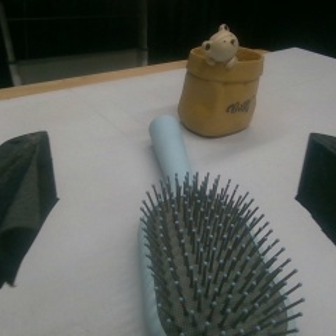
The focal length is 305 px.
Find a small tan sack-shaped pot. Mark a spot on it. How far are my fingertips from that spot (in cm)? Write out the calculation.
Where the fingertips would meet: at (176, 155), depth ≈ 10.8 cm
Small tan sack-shaped pot: at (220, 90), depth ≈ 29.1 cm
Ahead = object depth - fingertip depth = 29.1 - 10.8 = 18.3 cm
Right of the fingertips ≈ 5.0 cm
Down from the fingertips ≈ -7.0 cm
Straight-line distance = √(ahead² + right² + down²) = √(18.3² + 5.0² + (-7.0)²) = 20.2 cm
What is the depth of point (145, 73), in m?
0.530
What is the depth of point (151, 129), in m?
0.286
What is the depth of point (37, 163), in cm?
8.6
